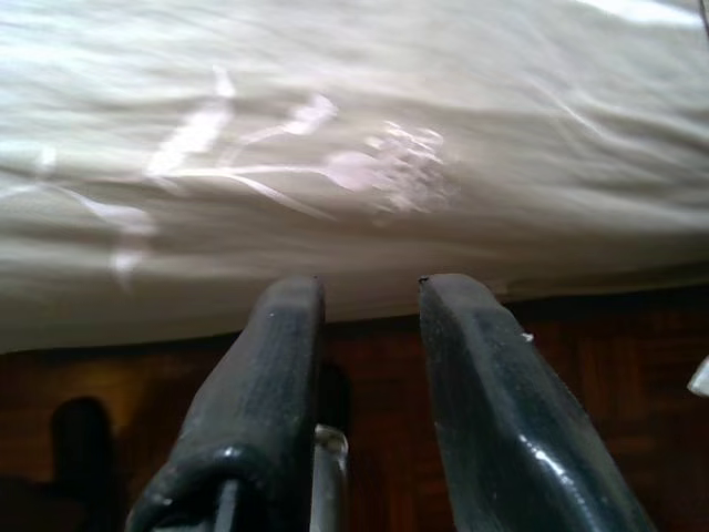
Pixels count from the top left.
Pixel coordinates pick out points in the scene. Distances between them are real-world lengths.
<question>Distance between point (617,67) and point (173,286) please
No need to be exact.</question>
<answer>0.29 m</answer>
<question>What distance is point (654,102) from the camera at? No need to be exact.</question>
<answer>0.24 m</answer>
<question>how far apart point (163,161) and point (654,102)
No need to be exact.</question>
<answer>0.27 m</answer>
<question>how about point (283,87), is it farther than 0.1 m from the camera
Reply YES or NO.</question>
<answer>YES</answer>
